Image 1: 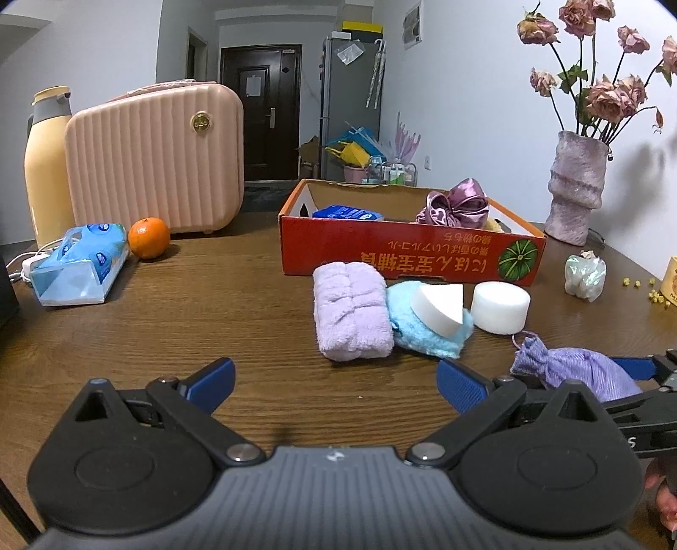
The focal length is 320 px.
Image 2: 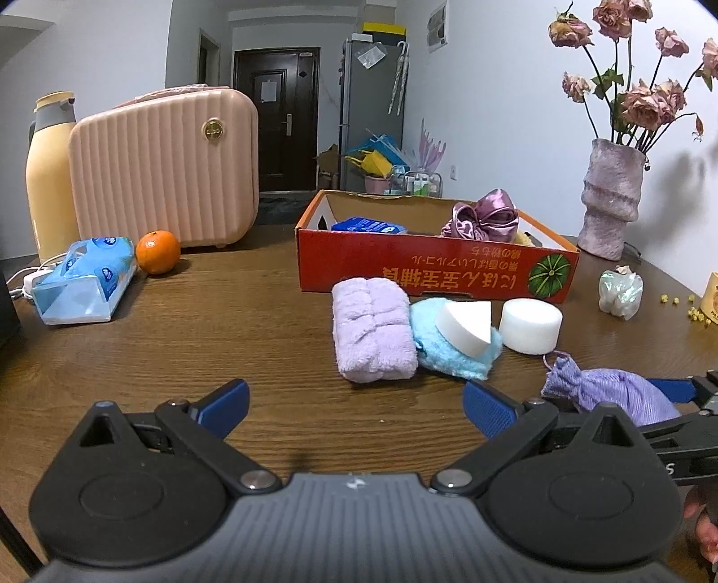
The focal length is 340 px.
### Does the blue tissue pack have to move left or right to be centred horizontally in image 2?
right

